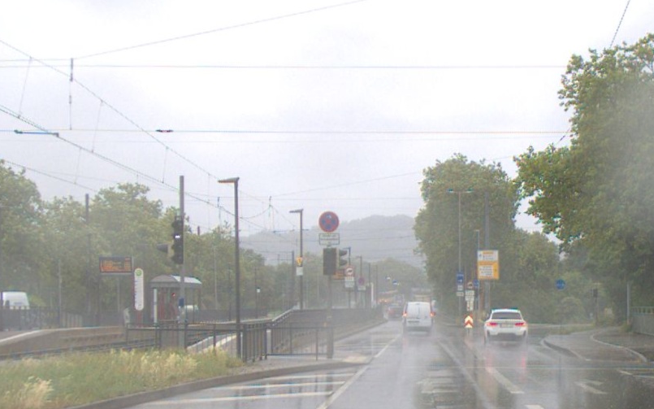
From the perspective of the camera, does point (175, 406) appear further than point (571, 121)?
No

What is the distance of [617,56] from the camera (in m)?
67.8

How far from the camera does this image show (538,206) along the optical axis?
65.8 metres

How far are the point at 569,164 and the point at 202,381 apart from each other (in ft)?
147

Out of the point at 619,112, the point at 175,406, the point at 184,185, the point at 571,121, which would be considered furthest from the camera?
the point at 571,121

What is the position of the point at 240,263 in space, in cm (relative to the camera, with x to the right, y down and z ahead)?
(-225, 147, 3508)

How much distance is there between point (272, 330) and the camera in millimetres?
36129

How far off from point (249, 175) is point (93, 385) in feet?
61.0

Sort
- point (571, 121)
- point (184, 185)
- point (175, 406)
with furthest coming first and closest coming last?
point (571, 121) > point (184, 185) > point (175, 406)

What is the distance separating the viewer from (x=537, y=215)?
70.0 metres

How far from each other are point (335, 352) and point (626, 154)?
31.9 m

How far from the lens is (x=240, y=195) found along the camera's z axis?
3529 centimetres

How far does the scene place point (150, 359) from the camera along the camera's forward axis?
27.8 metres

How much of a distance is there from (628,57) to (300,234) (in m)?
32.7

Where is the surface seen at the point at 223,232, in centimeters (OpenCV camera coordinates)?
(-294, 78, 3799)

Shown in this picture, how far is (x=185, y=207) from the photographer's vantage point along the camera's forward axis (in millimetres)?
34350

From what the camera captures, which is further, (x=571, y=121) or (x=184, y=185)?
(x=571, y=121)

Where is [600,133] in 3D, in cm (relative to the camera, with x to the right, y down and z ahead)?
(1354, -337, 6434)

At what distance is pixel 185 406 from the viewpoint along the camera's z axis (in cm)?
2065

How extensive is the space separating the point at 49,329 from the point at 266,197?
2398cm

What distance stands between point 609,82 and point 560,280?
1340 centimetres

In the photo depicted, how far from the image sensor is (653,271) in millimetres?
65002
